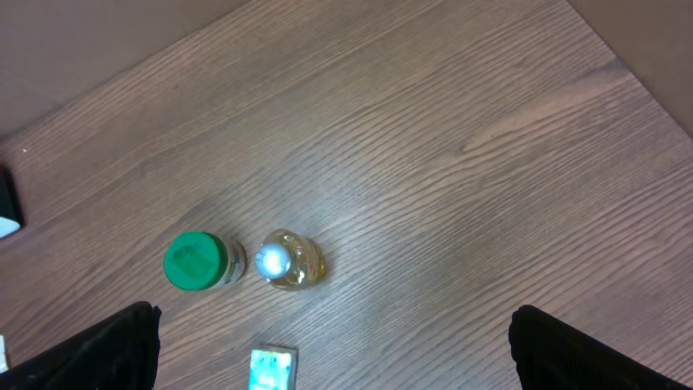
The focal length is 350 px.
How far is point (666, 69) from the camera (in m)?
0.434
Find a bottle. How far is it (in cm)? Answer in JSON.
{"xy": [203, 261], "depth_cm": 38.6}
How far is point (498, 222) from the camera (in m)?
0.452
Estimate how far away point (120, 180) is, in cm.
50.6
